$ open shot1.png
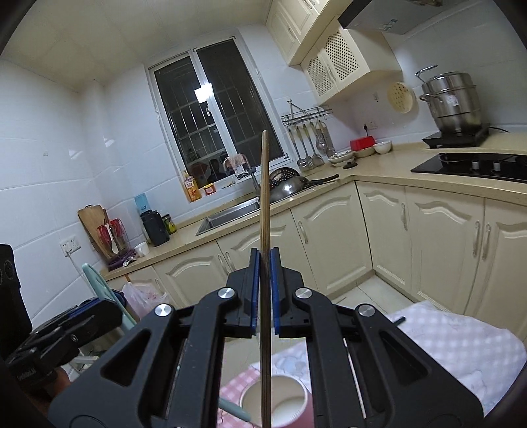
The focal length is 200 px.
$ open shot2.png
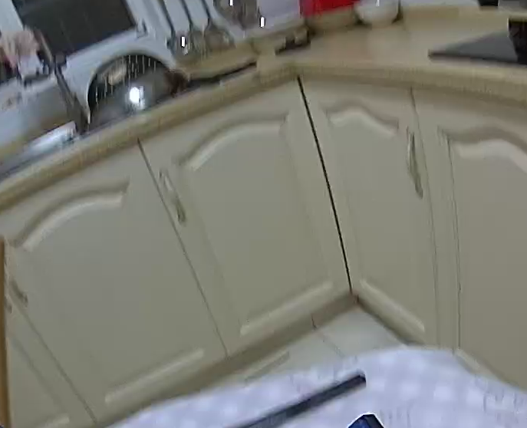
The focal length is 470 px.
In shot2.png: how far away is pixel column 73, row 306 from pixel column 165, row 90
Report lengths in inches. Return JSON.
{"value_in": 23.4}
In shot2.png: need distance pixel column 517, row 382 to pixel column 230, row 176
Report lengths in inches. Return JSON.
{"value_in": 32.2}
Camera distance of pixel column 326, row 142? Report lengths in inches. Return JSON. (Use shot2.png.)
{"value_in": 47.2}
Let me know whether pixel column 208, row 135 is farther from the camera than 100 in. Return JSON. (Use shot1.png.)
{"value": false}
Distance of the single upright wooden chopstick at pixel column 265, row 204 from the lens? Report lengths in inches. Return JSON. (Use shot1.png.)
{"value_in": 5.6}
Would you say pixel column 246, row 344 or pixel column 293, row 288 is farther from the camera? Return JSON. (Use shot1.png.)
{"value": "pixel column 246, row 344"}
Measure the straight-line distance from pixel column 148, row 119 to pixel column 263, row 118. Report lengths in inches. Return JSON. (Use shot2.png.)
{"value_in": 11.3}
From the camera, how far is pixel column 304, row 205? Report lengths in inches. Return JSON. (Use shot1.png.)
{"value_in": 43.6}
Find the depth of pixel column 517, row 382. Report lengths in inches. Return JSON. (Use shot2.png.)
{"value_in": 33.0}
